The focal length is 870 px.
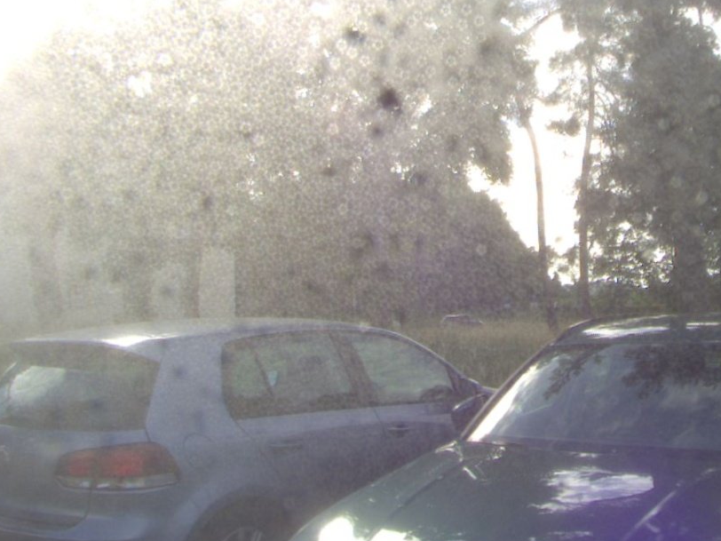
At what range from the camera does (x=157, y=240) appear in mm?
29465

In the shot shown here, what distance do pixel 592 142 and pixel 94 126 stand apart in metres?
30.1

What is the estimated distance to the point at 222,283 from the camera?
2635 inches

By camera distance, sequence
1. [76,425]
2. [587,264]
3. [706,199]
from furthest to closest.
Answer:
[587,264]
[706,199]
[76,425]

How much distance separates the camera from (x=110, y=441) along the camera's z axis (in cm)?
396

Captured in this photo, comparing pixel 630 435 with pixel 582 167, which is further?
pixel 582 167

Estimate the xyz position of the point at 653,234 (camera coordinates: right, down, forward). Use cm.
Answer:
(293, -36, 841)

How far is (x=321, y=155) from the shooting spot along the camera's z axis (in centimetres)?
2253

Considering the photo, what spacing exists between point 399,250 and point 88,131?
10.7 metres

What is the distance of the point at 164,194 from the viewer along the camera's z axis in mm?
33994

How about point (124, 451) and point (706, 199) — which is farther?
point (706, 199)

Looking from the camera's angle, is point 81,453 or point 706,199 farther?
point 706,199

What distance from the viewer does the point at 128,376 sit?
4.28m

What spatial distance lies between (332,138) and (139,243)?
11705 millimetres

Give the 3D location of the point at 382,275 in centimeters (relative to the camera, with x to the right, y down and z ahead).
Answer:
(64, 15, 2342)

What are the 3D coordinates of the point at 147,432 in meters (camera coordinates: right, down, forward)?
(-0.92, 0.69, 3.99)

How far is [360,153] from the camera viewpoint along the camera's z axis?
23.8 meters

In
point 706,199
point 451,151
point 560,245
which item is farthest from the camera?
point 560,245

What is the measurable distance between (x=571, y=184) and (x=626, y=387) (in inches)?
1952

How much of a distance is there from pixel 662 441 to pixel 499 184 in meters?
18.6

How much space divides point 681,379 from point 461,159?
18708 mm

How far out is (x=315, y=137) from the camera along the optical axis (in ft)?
74.0

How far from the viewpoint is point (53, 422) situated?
418cm
